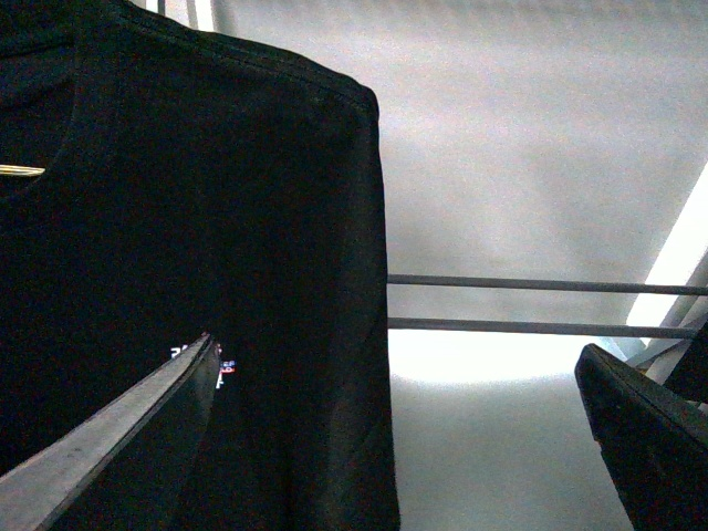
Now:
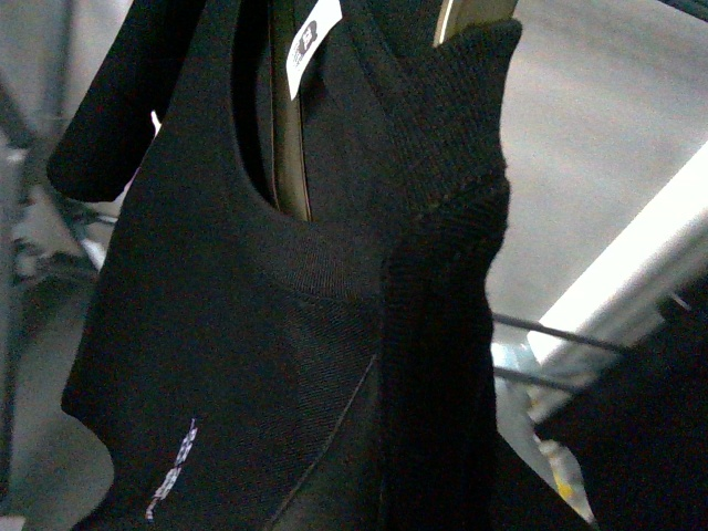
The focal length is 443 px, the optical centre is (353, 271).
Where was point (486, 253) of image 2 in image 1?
on the gripper
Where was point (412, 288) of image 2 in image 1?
moved
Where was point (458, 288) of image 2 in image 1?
on the gripper
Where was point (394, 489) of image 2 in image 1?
on the gripper
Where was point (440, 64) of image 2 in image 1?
moved
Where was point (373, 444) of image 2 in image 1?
on the gripper
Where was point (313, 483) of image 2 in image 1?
on the gripper
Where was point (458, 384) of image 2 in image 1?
on the gripper
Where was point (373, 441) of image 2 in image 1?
on the gripper
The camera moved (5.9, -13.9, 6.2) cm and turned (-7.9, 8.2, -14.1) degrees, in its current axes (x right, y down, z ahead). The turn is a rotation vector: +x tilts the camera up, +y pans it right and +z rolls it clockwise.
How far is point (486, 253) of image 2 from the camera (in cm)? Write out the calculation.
Same point in image 1: it moves with the camera, so can't triangulate
Estimated depth ≈ 6.2 cm
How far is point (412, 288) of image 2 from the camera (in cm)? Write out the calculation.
Same point in image 1: it moved, so can't triangulate
Estimated depth ≈ 6.1 cm
